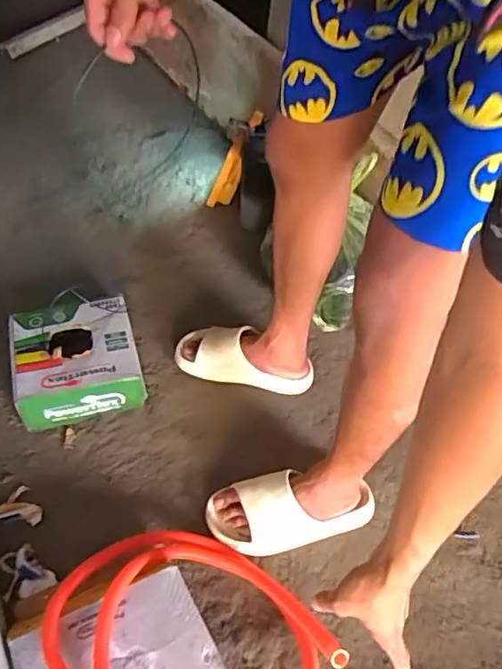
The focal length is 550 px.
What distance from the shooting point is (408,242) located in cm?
52.6

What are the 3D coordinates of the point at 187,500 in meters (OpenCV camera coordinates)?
(-0.109, 0.283, 0.904)

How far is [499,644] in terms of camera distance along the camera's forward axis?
2.576 feet

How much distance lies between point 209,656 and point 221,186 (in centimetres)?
99.0

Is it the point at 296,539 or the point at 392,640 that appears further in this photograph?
the point at 296,539

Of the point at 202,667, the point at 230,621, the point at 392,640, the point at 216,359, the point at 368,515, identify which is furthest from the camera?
the point at 216,359

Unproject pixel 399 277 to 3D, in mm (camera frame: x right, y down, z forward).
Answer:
(132, -50, 542)

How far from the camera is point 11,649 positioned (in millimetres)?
660

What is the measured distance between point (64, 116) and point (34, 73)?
261 millimetres

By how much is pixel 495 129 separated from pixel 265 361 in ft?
1.972

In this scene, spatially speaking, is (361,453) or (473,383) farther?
(361,453)

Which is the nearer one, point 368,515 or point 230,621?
point 230,621

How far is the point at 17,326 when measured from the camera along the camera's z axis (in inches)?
39.87

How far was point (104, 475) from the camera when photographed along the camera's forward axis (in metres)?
0.918

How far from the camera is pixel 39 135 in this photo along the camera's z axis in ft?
5.049

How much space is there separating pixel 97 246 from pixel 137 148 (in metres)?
0.369

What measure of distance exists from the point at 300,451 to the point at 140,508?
0.977 feet

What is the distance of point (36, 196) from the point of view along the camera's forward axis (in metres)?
1.408

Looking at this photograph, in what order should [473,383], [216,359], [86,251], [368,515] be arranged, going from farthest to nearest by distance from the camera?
1. [86,251]
2. [216,359]
3. [368,515]
4. [473,383]

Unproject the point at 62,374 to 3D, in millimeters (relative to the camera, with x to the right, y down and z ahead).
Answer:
(-344, 73, 957)

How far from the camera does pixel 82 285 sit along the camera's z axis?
3.936ft

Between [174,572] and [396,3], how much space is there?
69.8cm

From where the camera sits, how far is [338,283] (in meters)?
1.099
